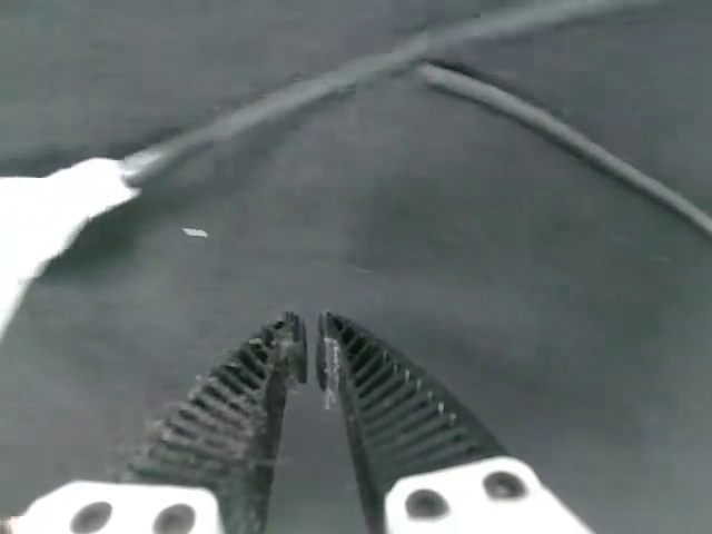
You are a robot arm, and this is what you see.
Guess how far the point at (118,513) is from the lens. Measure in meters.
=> That's 0.072 m.
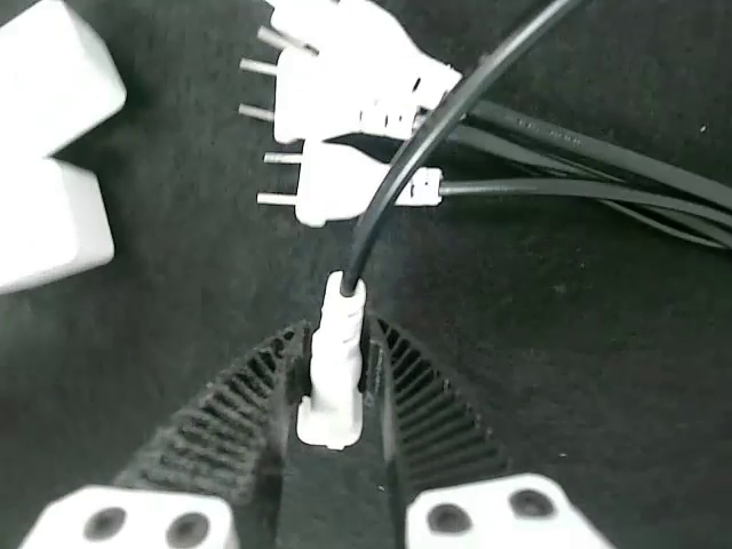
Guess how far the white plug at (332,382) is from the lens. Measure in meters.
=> That's 0.124 m.
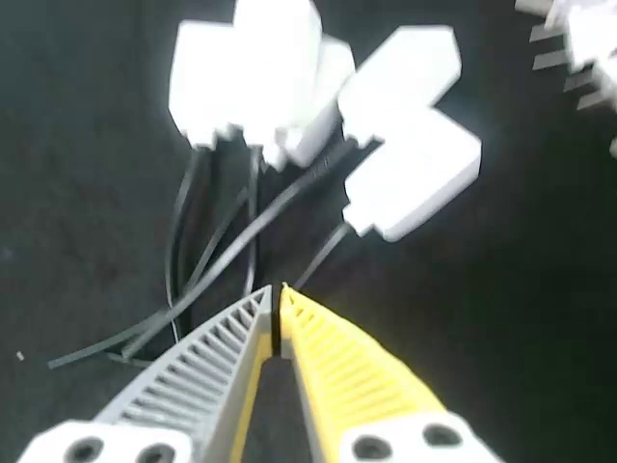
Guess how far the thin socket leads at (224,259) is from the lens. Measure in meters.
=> That's 0.173 m.
